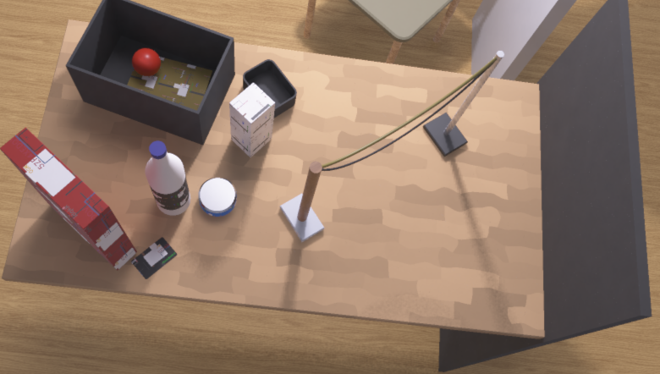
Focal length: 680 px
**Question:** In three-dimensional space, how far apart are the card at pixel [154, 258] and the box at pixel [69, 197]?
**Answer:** About 0.35 m.

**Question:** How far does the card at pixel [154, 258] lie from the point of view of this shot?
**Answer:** About 1.48 m.

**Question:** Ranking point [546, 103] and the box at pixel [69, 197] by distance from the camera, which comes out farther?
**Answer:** Point [546, 103].

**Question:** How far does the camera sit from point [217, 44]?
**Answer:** About 1.53 m.

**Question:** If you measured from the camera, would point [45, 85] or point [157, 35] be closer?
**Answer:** Point [157, 35].

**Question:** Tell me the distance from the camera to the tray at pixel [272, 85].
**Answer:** About 1.65 m.

